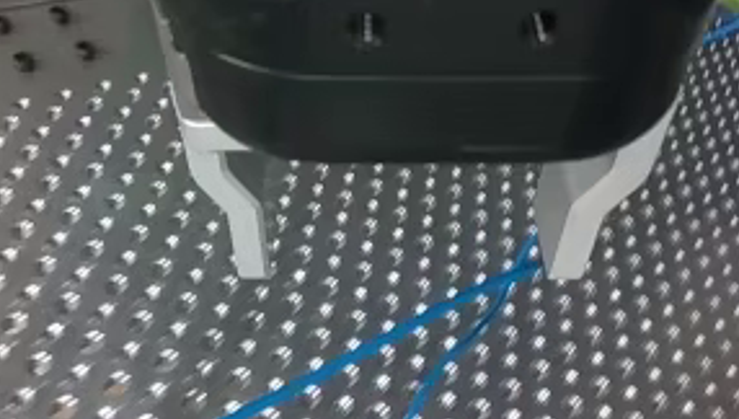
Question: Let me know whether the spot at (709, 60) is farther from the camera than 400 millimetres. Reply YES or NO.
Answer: YES

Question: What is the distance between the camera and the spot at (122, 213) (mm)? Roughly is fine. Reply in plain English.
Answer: Depth: 338 millimetres.

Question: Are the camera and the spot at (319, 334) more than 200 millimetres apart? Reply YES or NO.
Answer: YES

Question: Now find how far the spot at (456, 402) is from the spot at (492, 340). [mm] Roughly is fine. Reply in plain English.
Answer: About 39 millimetres.

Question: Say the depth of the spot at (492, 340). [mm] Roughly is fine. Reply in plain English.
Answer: The spot at (492, 340) sits about 350 millimetres away.

